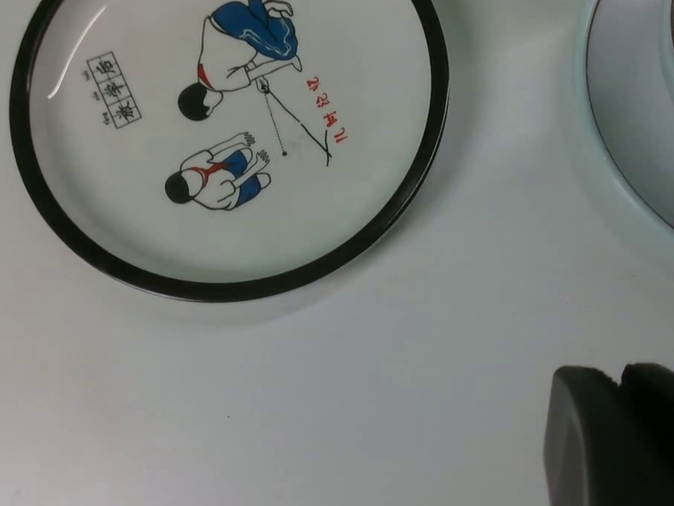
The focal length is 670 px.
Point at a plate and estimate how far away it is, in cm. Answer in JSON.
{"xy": [228, 105], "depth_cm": 30.3}
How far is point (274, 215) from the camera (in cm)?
29.1
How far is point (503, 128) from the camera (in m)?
0.302
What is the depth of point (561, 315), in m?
0.283
